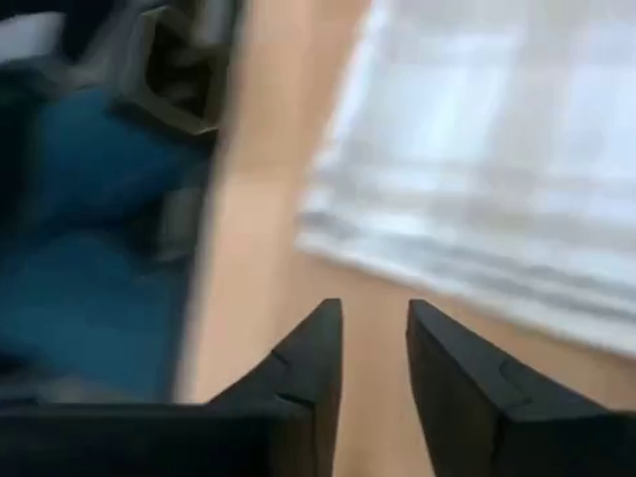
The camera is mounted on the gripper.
1. Measured only along the gripper's pointing direction, how far away from the fingertips is the cloth at (537, 167) in centimeters?
~4.0cm.
2. For the cloth at (537, 167), what's the left/right correction for the gripper in centimeters?
Right by 5.4cm.
3. Say whether I should move up or down, in my camera's view, to point at the cloth at (537, 167).
Up.
